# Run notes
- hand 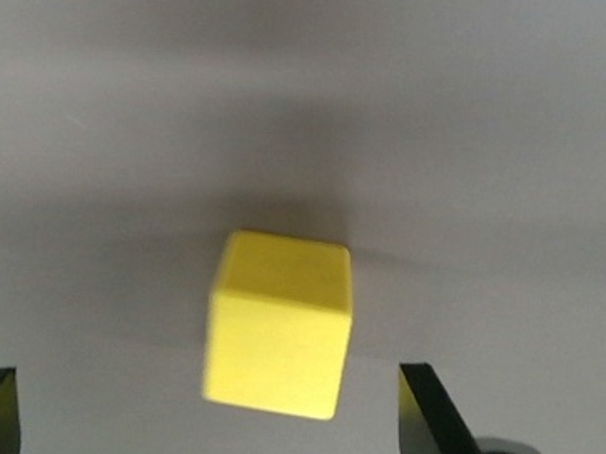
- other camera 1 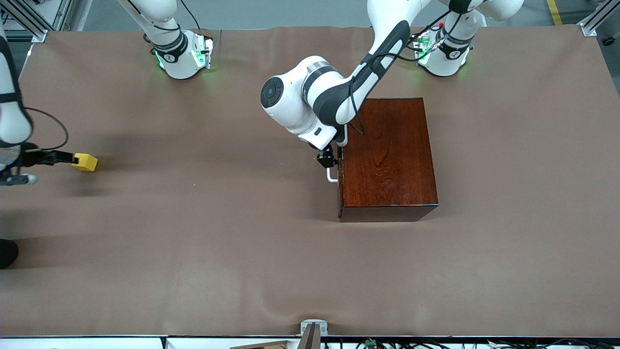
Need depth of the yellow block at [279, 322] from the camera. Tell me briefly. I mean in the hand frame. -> Maybe 9.1 inches.
